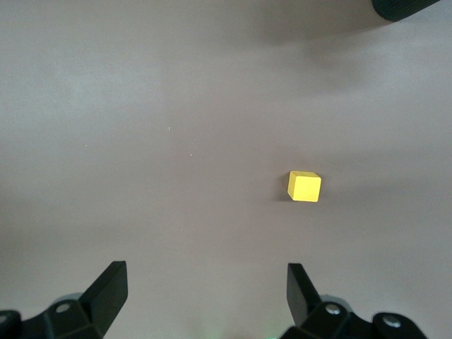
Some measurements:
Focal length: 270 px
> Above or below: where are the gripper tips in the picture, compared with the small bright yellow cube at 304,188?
Below.
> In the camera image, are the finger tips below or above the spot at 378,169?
Below.
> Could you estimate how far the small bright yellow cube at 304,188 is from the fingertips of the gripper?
Approximately 37.9 cm.
